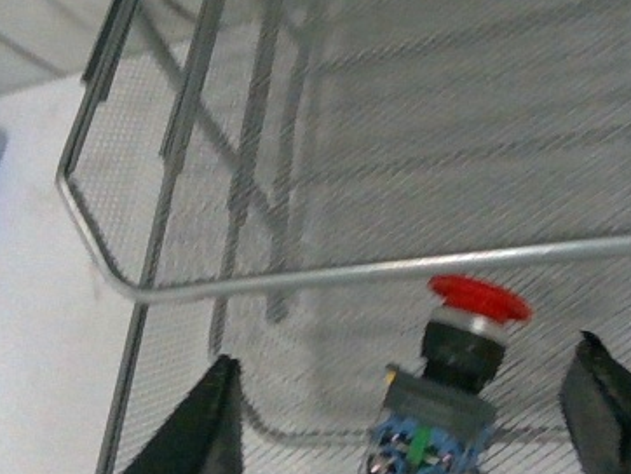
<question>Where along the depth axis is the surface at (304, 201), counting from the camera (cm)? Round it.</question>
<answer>45</answer>
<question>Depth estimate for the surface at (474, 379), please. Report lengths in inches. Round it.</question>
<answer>10</answer>
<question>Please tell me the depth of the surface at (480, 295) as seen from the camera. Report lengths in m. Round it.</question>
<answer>0.24</answer>
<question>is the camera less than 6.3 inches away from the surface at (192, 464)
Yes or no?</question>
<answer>yes</answer>
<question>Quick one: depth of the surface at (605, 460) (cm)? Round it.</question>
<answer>9</answer>
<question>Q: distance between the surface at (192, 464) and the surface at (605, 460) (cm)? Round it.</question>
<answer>5</answer>
